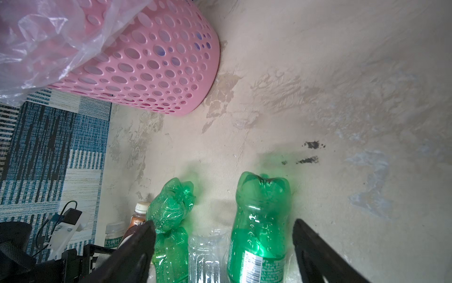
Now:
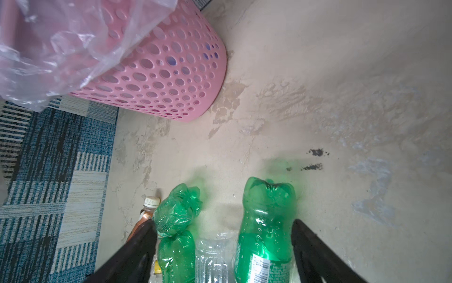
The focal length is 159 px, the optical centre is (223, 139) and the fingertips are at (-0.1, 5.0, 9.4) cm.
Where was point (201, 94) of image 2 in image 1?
[193, 87]
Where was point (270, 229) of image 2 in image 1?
[265, 225]
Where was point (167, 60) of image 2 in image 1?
[155, 50]
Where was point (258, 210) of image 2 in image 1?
[250, 205]
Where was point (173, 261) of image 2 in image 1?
[167, 258]
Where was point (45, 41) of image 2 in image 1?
[11, 26]
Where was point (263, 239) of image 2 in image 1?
[256, 235]
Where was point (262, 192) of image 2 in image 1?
[255, 187]
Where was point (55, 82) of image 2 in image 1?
[29, 73]
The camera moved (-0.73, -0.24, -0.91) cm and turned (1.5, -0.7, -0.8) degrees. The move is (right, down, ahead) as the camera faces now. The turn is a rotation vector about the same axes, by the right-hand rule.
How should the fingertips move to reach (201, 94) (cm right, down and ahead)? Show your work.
Match in image 1: (193, 87)
Lens distortion: small
Without the rotation = (193, 87) rotated by (-1.5, 0.7, 0.8) degrees = (196, 91)
Parallax in x = 196 - 201 = -5 px, too small to triangulate
Depth ~ 29.5 cm
Right of the camera ~ -4.1 cm
Down from the camera ~ -7.9 cm
From the fingertips = (right, down, depth) - fingertips = (-4.1, -7.9, 29.5) - (-0.1, 5.0, 9.4) = (-4.0, -12.9, 20.1) cm
Between the fingers? no
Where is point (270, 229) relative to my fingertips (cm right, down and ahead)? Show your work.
Match in image 1: (265, 225)
Lens distortion: small
Without the rotation = (265, 225) rotated by (-1.5, 0.7, 0.8) degrees = (266, 231)
Parallax in x = 266 - 270 = -4 px, too small to triangulate
Depth ~ 16.3 cm
Right of the camera ~ 4.8 cm
Down from the camera ~ 8.6 cm
From the fingertips = (right, down, depth) - fingertips = (4.8, 8.6, 16.3) - (-0.1, 5.0, 9.4) = (4.9, 3.6, 6.9) cm
Between the fingers? no
